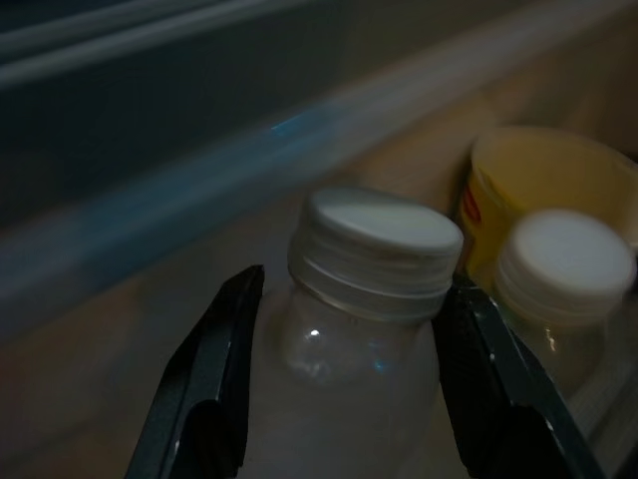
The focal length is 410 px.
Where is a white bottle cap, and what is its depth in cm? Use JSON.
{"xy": [375, 253], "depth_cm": 7.5}
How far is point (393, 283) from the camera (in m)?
0.077
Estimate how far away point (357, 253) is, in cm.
7.6
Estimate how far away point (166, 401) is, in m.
0.065
